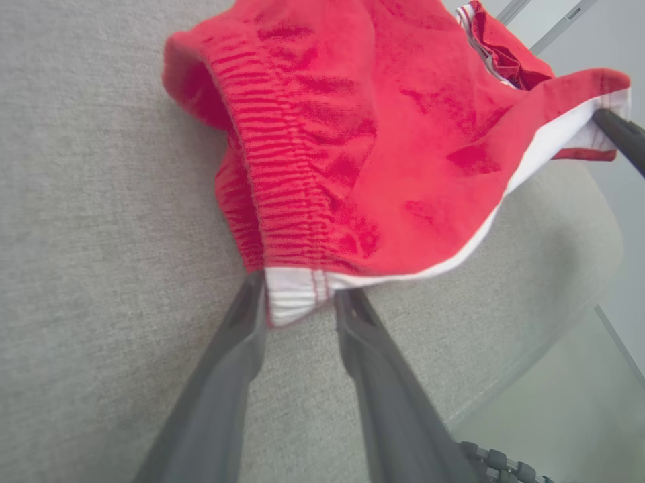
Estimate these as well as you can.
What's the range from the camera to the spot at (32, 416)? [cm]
8.0 cm
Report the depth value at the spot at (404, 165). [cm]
17.6 cm
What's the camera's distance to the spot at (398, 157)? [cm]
17.7 cm
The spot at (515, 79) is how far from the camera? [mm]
395 mm
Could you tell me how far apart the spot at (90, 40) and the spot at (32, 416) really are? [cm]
14.0 cm
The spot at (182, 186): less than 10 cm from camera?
nope
